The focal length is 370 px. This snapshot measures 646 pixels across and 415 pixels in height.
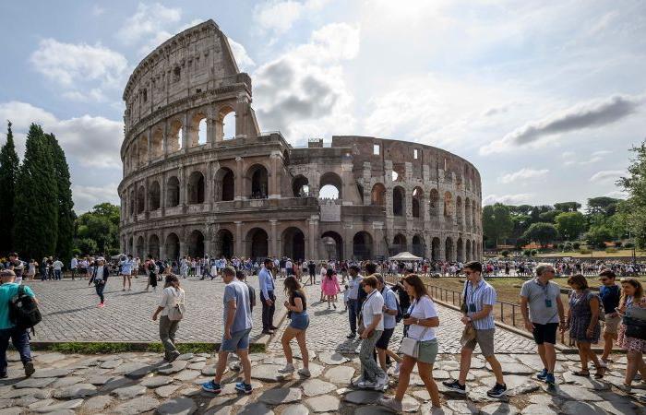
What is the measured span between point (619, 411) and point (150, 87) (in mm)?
39226

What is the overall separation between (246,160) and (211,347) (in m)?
22.1

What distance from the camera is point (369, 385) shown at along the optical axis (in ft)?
16.1

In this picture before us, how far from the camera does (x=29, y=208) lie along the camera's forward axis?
25844 mm

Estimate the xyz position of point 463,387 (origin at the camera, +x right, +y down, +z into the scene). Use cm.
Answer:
(180, 231, 472)

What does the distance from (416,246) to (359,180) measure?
7.67m

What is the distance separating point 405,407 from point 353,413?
65cm

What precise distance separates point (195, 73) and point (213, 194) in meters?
11.2

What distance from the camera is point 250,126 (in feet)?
93.2

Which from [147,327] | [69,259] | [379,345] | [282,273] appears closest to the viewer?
[379,345]

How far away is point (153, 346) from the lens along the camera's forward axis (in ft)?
22.0

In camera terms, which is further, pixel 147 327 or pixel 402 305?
pixel 147 327

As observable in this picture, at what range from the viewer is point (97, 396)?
4.80m

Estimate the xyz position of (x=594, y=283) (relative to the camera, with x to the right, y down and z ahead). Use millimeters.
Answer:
(16980, 4757, 23062)

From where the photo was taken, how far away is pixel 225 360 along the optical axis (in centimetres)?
479

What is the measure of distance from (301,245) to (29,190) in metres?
20.1

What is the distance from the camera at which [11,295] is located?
5.48 metres

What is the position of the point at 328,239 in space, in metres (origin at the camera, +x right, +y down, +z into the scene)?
(0.54, 2.87, 33.22)

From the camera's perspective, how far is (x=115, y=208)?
67.1 m

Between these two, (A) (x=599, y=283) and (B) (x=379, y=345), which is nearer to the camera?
(B) (x=379, y=345)

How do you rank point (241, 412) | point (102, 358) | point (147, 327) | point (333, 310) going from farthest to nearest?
1. point (333, 310)
2. point (147, 327)
3. point (102, 358)
4. point (241, 412)

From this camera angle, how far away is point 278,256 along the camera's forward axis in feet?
87.0
